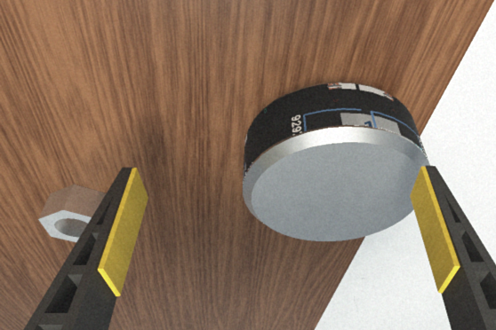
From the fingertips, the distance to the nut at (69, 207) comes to 13.3 cm.
